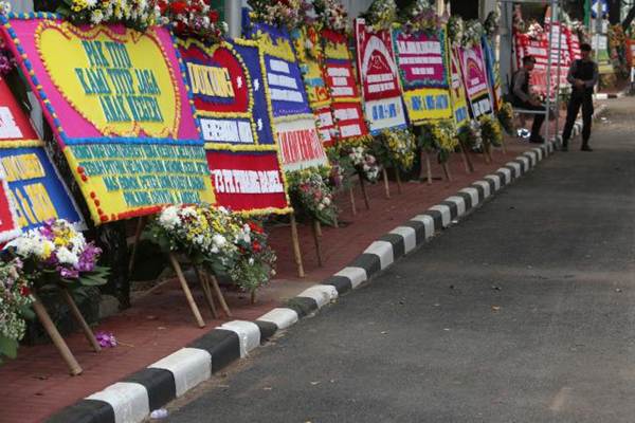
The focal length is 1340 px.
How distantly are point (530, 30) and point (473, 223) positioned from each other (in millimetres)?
12122

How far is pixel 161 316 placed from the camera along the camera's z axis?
7855mm

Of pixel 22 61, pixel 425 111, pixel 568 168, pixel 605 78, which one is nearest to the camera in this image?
pixel 22 61

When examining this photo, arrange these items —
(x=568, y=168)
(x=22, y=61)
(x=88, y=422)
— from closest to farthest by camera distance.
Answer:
(x=88, y=422) < (x=22, y=61) < (x=568, y=168)

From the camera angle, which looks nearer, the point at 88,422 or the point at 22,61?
the point at 88,422

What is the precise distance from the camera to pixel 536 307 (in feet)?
27.7

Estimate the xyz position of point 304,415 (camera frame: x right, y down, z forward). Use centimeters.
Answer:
(-6, 88, 582)

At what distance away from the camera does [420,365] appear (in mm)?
6801

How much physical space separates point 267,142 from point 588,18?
32502 millimetres

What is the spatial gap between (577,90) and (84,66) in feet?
54.4

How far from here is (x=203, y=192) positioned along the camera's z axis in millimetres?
8055

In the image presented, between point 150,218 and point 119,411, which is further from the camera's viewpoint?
point 150,218

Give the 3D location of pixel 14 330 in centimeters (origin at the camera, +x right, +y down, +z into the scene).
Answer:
(-123, 48, 546)

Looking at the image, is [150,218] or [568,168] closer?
[150,218]

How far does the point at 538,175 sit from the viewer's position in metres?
18.1

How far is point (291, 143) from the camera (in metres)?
9.71

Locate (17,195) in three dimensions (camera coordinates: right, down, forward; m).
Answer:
(-1.39, -0.08, 6.23)

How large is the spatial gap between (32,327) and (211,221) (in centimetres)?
120

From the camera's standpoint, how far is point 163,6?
802cm

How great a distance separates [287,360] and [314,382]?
59cm

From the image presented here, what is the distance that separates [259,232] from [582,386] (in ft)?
8.49

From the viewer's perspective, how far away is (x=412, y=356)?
7.02 meters

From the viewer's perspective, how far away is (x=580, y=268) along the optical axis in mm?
10086
